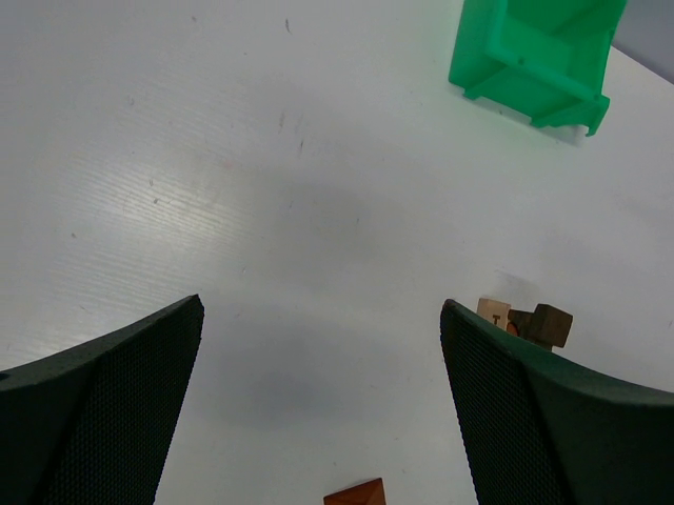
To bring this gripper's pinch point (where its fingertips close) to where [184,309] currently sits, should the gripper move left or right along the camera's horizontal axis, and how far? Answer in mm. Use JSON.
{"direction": "left", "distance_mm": 43}

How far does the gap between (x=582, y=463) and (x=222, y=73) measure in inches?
14.55

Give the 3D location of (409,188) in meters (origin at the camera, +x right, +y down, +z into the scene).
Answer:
(0.072, -0.065, 0.402)

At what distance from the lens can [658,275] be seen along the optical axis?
505 millimetres

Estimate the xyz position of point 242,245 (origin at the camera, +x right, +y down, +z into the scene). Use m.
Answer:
(-0.079, -0.008, 0.353)

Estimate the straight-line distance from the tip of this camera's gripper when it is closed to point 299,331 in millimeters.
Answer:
224

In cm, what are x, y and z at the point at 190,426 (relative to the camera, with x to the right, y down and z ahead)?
(-11.9, 14.1, 33.7)

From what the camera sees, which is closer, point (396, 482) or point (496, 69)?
point (496, 69)

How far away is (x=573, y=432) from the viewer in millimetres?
64

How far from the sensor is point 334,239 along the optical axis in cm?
37.8

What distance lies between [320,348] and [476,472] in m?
0.269

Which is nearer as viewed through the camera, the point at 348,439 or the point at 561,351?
the point at 348,439

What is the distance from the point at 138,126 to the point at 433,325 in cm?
31.8

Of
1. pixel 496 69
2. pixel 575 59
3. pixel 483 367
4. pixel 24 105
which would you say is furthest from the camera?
pixel 575 59

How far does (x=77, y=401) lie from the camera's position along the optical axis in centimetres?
7.9

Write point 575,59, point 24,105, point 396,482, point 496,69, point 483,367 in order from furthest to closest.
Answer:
point 575,59 → point 396,482 → point 496,69 → point 24,105 → point 483,367

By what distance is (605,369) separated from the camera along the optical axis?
475mm

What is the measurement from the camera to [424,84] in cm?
41.0

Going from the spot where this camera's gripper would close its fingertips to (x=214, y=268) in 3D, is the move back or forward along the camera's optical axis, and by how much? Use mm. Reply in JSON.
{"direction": "forward", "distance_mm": 196}

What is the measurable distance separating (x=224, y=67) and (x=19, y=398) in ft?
1.125

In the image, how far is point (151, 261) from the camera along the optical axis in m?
0.330

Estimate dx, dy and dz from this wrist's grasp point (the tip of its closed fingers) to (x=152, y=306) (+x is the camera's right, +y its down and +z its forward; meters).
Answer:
(-0.141, 0.024, 0.181)

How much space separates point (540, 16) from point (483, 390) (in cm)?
47.3

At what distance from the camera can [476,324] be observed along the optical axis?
11.5cm

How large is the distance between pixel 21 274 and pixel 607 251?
22.86 inches

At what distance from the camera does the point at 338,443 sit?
37.5cm

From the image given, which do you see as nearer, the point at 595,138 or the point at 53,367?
the point at 53,367
